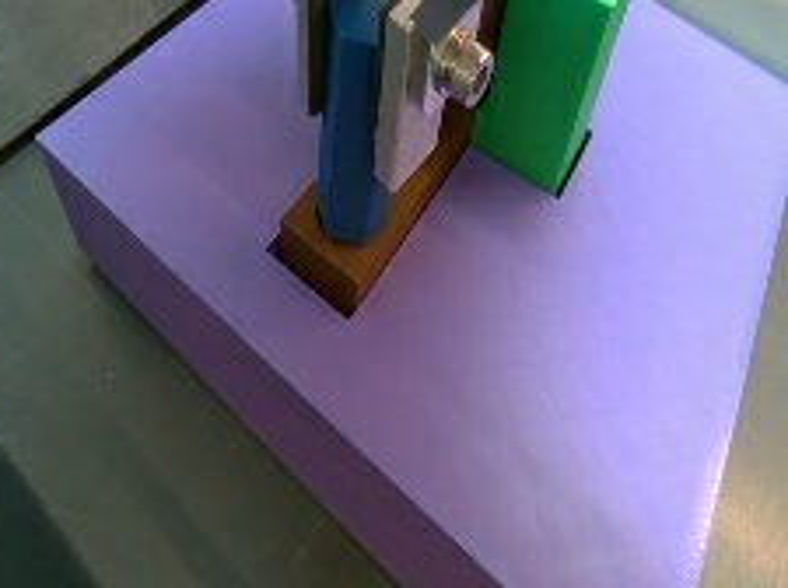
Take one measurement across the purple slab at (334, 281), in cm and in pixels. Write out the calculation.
Real size ≈ 23.6 cm
Endpoints: (74, 224), (744, 371)
Size in pixels = √((744 - 74)² + (371 - 224)²) = 686 px
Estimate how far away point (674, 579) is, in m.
0.127
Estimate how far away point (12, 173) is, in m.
0.277
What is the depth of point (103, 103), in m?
0.217
